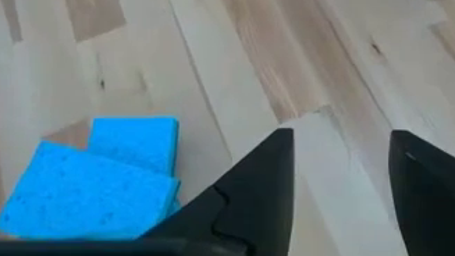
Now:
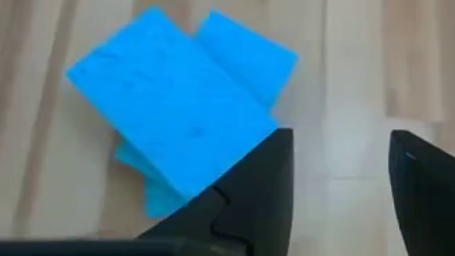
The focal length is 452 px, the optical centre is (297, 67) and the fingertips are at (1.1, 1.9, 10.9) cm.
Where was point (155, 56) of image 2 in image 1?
[59, 178]
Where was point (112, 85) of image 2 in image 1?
[32, 216]
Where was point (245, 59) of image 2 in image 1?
[133, 142]
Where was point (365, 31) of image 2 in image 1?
[233, 65]
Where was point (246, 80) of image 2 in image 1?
[138, 158]
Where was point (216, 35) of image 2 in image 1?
[104, 136]
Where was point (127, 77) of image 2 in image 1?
[42, 204]
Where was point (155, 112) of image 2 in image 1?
[71, 220]
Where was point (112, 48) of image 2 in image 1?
[22, 189]
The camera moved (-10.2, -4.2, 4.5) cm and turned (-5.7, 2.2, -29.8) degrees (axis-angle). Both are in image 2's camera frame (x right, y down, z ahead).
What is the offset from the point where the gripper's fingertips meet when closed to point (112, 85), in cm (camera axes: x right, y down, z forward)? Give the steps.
Match in image 1: (32, 216)
Lens distortion: small
With the camera's turn undone = (32, 216) rotated by (5.7, -2.2, 29.8) degrees = (-16, 17)
Disparity in x = -16 - 112 = -128 px
Pixels from centre = -16 - 297 = -313 px
Depth = (focal length × move right - pixels from centre × move ahead) / disparity = (452 × (-10.2) - (-313) × 4.5) / (-128) = (-4610.4 - (-1408.5)) / (-128) = -3201.9 / (-128) = 25.0 cm
Right of the camera = (x - centre x) × depth / focal length = (112 - 297) × 25.0 / 452 = -10.2 cm
Down from the camera = (y - centre y) × depth / focal length = (85 - 67) × 25.0 / 452 = 1.0 cm
Offset = (right, down, depth) - fingertips = (-10.2, 1.0, 25.0) - (1.1, 1.9, 10.9) = (-11.3, -0.9, 14.1) cm
Between the fingers? no
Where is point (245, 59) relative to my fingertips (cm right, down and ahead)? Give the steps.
Match in image 1: (133, 142)
Lens distortion: small
With the camera's turn undone = (133, 142) rotated by (5.7, -2.2, 29.8) degrees = (110, 3)
Disparity in x = 110 - 245 = -135 px
Pixels from centre = 110 - 297 = -187 px
Depth = (focal length × move right - pixels from centre × move ahead) / disparity = (452 × (-10.2) - (-187) × 4.5) / (-135) = (-4610.4 - (-841.5)) / (-135) = -3768.9 / (-135) = 27.9 cm
Right of the camera = (x - centre x) × depth / focal length = (245 - 297) × 27.9 / 452 = -3.2 cm
Down from the camera = (y - centre y) × depth / focal length = (59 - 67) × 27.9 / 452 = -0.5 cm
Offset = (right, down, depth) - fingertips = (-3.2, -0.5, 27.9) - (1.1, 1.9, 10.9) = (-4.3, -2.4, 17.0) cm
Between the fingers? no
